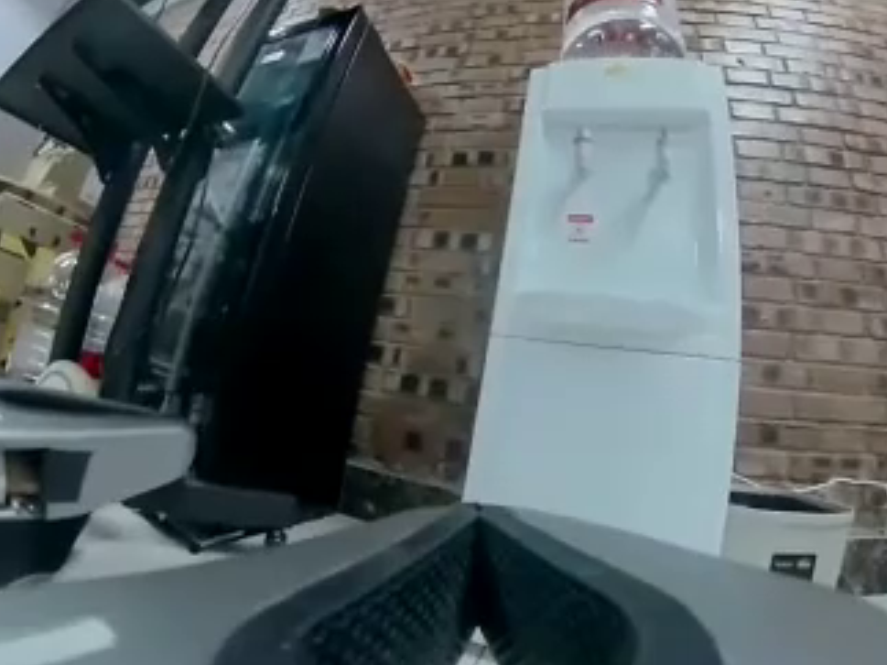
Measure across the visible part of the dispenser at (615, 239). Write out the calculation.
Actual size ~ 29.0 cm
Endpoints: (507, 223), (740, 259)
Size in the image = sqrt((740 - 507)**2 + (259 - 223)**2) = 236 px
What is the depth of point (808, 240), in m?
0.766
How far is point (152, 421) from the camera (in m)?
0.148
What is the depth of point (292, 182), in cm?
64.2
